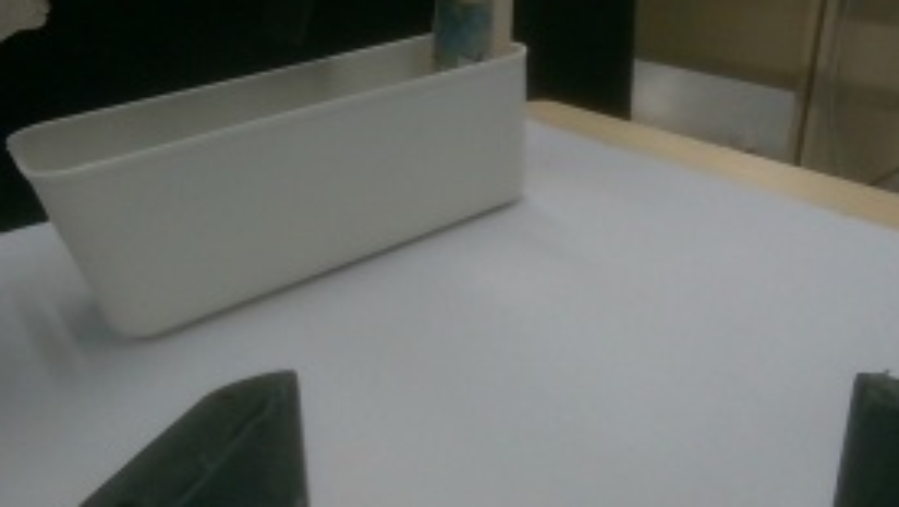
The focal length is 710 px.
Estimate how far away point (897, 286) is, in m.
0.36
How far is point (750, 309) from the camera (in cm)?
35.2
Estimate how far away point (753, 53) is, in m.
1.75
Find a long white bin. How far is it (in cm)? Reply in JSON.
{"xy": [223, 188], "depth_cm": 35.1}
